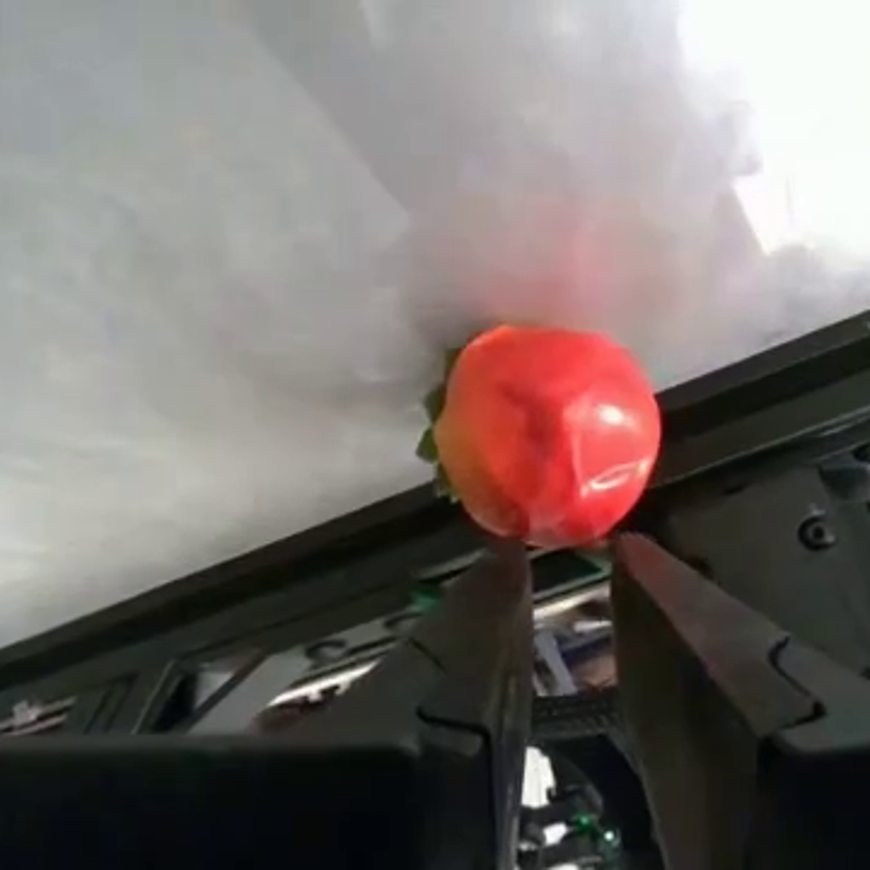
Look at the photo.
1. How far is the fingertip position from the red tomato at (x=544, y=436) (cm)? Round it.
~2 cm
